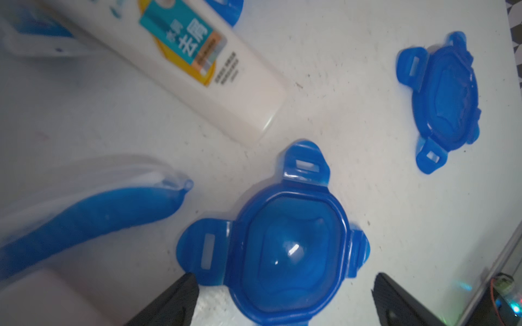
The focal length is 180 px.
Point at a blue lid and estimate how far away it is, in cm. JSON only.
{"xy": [283, 255], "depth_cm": 11.4}
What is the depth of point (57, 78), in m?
0.076
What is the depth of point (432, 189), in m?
0.177
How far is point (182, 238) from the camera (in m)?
0.096
